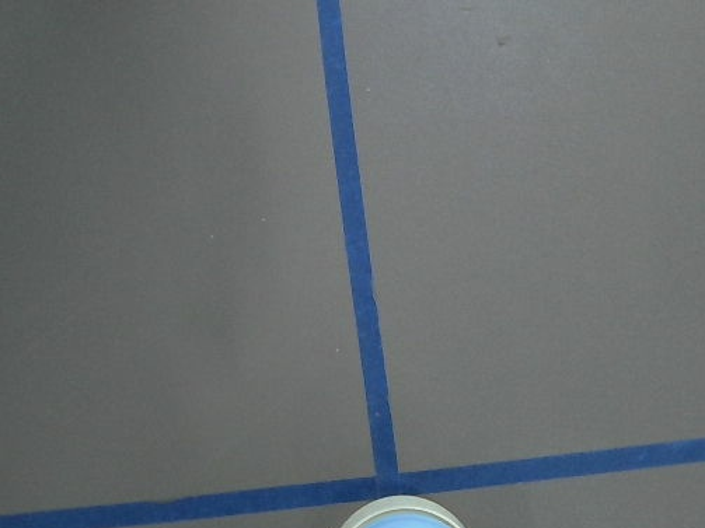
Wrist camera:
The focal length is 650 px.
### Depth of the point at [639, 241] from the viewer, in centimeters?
28.6 centimeters

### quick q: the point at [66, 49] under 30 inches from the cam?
yes

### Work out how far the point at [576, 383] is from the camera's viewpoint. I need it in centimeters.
28.2 centimeters

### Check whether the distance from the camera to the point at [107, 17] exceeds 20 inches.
no

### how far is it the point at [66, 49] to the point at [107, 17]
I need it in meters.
0.023 meters

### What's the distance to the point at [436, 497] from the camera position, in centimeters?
27.7 centimeters

